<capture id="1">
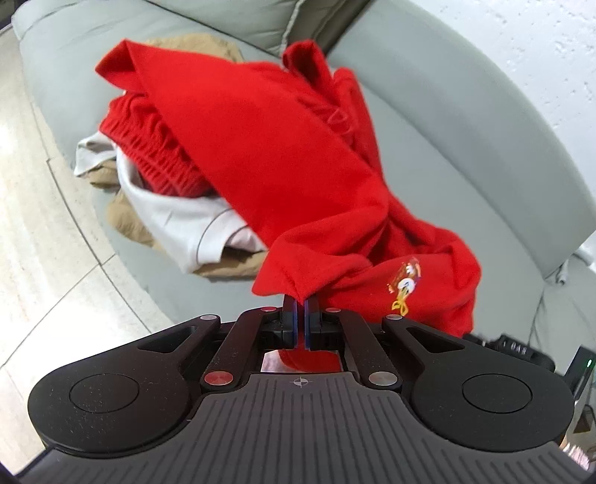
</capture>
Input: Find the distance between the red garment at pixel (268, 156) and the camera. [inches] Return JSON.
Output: {"estimate_in": 7.7}
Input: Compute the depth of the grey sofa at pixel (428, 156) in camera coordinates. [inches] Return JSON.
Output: {"estimate_in": 22.6}
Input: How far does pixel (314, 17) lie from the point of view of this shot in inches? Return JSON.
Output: {"estimate_in": 21.5}
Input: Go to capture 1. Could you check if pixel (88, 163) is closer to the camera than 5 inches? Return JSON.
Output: {"estimate": false}
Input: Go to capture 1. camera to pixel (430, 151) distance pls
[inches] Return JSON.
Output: {"estimate_in": 23.2}
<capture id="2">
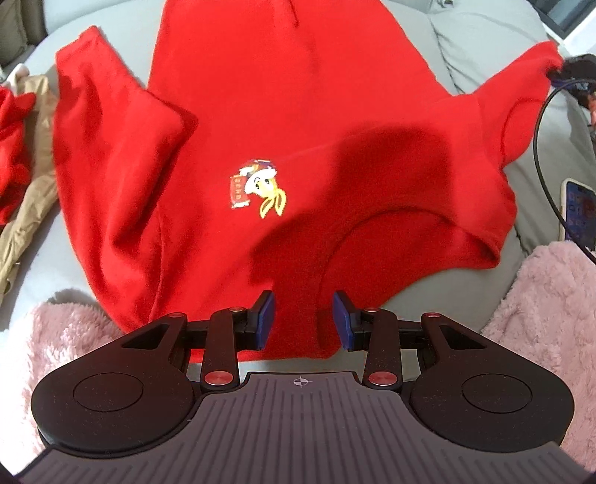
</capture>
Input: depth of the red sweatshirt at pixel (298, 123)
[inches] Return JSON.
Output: {"estimate_in": 9.9}
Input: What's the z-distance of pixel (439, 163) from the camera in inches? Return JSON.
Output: {"estimate_in": 9.8}
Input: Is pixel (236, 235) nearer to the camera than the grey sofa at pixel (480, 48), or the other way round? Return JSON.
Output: {"estimate": "pixel (236, 235)"}
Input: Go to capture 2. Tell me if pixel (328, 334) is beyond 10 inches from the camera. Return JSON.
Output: {"estimate": false}
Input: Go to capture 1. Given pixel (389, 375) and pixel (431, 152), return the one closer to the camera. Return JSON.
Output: {"estimate": "pixel (389, 375)"}
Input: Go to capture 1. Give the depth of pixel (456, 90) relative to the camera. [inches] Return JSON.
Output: {"estimate_in": 21.5}
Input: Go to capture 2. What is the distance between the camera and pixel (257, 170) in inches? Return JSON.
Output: {"estimate_in": 8.5}
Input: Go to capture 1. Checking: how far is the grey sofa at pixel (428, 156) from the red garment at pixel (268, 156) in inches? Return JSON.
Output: {"estimate_in": 19.8}
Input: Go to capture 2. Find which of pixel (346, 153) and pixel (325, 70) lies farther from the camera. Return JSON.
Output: {"estimate": "pixel (325, 70)"}
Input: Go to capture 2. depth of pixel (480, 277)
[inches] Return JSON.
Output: {"estimate_in": 8.9}
